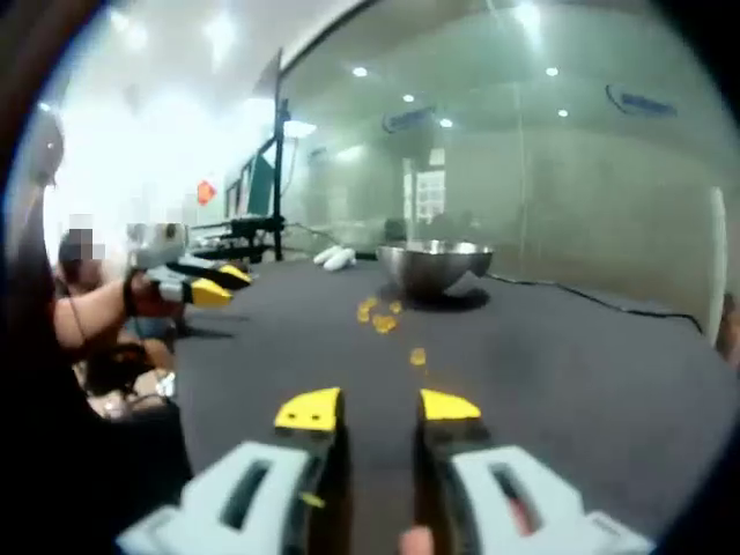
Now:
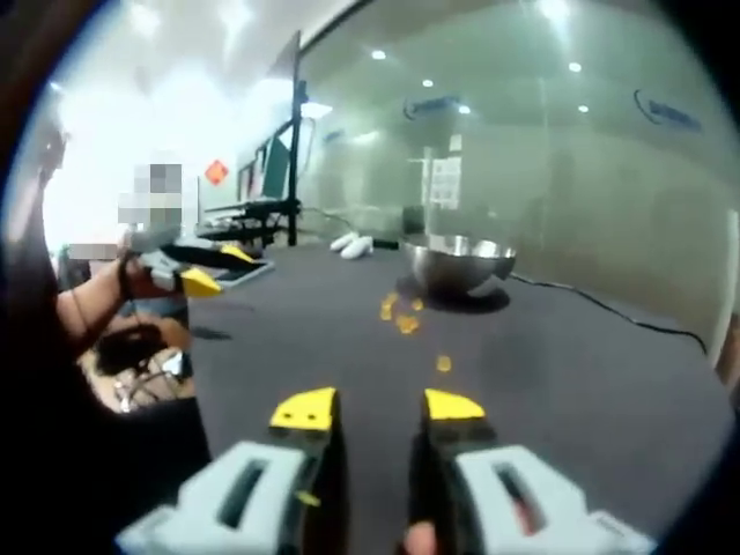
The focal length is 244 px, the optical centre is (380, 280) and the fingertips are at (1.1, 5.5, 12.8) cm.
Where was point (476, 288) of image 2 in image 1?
[453, 286]
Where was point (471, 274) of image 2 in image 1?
[447, 272]
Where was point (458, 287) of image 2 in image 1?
[435, 286]
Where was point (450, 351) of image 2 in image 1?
[428, 347]
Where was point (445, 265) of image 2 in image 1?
[422, 265]
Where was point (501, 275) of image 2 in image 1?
[477, 272]
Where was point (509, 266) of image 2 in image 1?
[485, 262]
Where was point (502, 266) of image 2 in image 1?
[477, 262]
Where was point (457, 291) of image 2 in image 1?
[434, 291]
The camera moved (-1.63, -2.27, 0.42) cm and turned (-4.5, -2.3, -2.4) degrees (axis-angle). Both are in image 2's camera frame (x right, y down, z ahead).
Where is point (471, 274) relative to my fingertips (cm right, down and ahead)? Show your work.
Match in image 1: (447, 272)
Lens distortion: small
With the camera's turn undone = (447, 272) rotated by (4.5, 2.3, 2.4) degrees = (459, 256)
Shift in y = 256 - 274 = -18 px
Pixels from centre = 256 - 280 = -24 px
Depth = (focal length · move down - pixels from centre · move ahead) / shift = (244 · (-2.27) - (-24) · 0.42) / (-18) = (-553.88 - (-10.08)) / (-18) = -543.8 / (-18) = 30.2 cm
Right of the camera ≈ 11.8 cm
Down from the camera ≈ -0.7 cm
From the fingertips = (right, down, depth) - fingertips = (11.8, -0.7, 30.2) - (1.1, 5.5, 12.8) = (10.7, -6.2, 17.4) cm
If I closed now, would that point be between the fingertips? no
